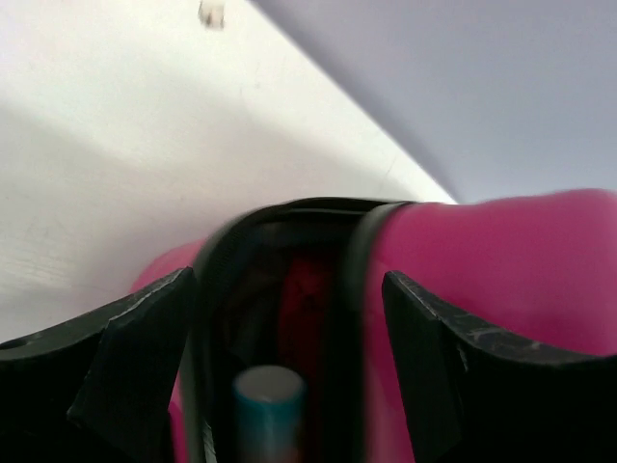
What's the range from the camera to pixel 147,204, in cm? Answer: 27.9 centimetres
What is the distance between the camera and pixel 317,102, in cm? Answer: 44.2 centimetres
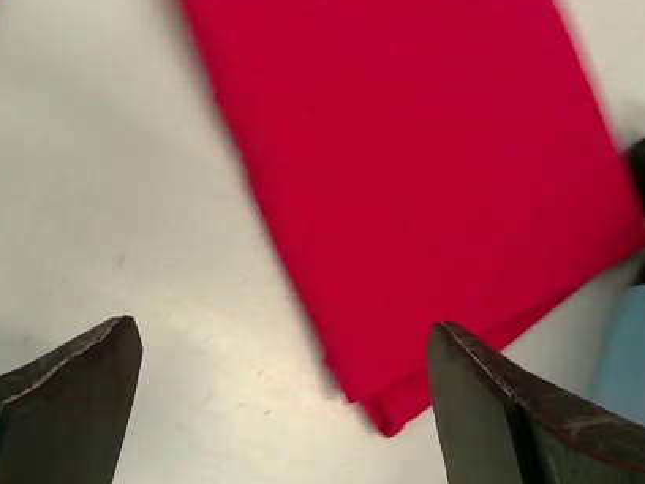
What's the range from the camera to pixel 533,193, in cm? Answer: 34.8 centimetres
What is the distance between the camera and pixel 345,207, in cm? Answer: 30.4 centimetres
